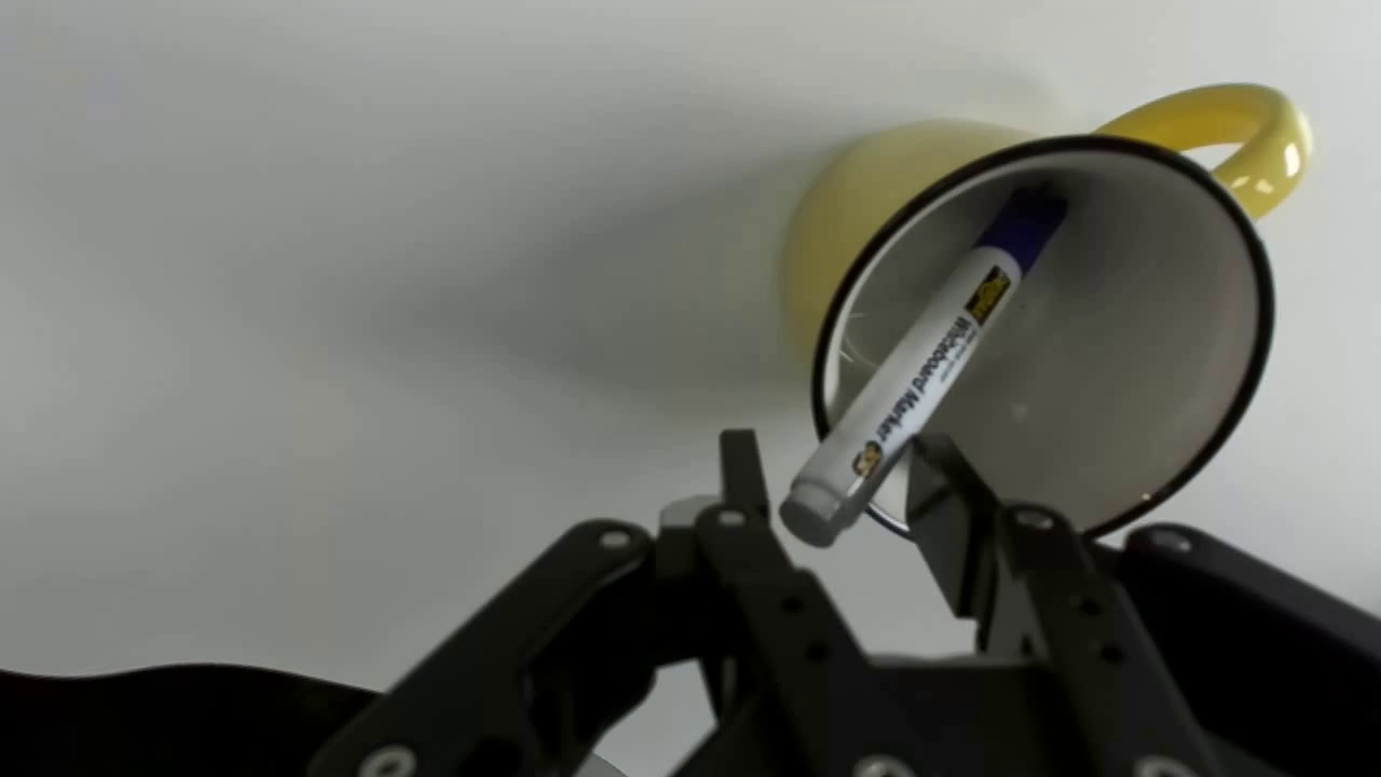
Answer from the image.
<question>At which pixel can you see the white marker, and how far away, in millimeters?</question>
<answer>(924, 363), 166 mm</answer>
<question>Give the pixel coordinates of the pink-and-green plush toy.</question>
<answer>Not in this picture</answer>
